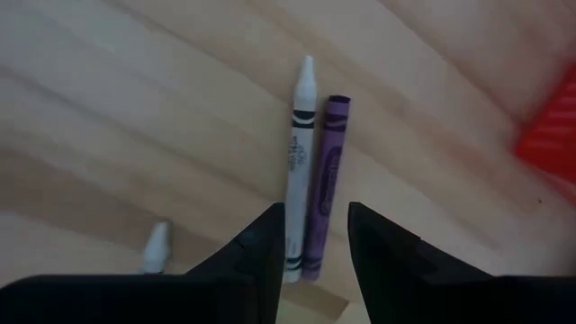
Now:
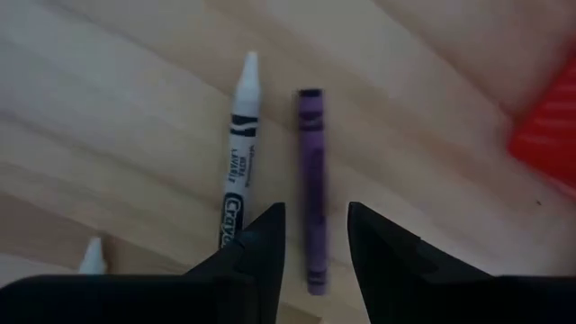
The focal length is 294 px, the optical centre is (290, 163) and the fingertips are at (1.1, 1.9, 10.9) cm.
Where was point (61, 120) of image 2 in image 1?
[132, 116]
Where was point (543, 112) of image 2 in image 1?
[546, 119]
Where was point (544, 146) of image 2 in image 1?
[546, 149]
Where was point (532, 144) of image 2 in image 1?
[538, 148]
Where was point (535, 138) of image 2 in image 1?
[539, 142]
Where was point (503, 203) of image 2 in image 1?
[509, 200]
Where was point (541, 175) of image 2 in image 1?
[545, 176]
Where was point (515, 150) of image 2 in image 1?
[521, 153]
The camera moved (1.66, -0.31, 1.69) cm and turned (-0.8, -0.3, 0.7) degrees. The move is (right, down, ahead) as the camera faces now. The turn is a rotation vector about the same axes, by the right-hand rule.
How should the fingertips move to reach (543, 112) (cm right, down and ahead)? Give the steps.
Same point in image 1: (546, 119)
Lens distortion: small
With the camera's turn undone = (546, 119) rotated by (0.8, 0.3, -0.7) degrees = (549, 111)
Parallax in x = 549 - 543 = 6 px, too small to triangulate
Depth by eye ~ 11.1 cm
Right of the camera ~ 9.7 cm
Down from the camera ~ -2.0 cm
Offset = (right, down, depth) - fingertips = (9.7, -2.0, 11.1) - (1.1, 1.9, 10.9) = (8.6, -3.9, 0.2) cm
Would the fingertips close on that exact spot? no
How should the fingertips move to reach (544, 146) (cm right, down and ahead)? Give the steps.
Same point in image 1: (546, 149)
Lens distortion: small
With the camera's turn undone = (546, 149) rotated by (0.8, 0.3, -0.7) degrees = (549, 142)
Parallax in x = 549 - 544 = 5 px, too small to triangulate
Depth by eye ~ 11.0 cm
Right of the camera = (x - centre x) * depth / focal length = (544 - 290) * 11.0 / 294 = 9.5 cm
Down from the camera = (y - centre y) * depth / focal length = (146 - 163) * 11.0 / 294 = -0.6 cm
Offset = (right, down, depth) - fingertips = (9.5, -0.6, 11.0) - (1.1, 1.9, 10.9) = (8.4, -2.5, 0.1) cm
Would the fingertips close on that exact spot? no
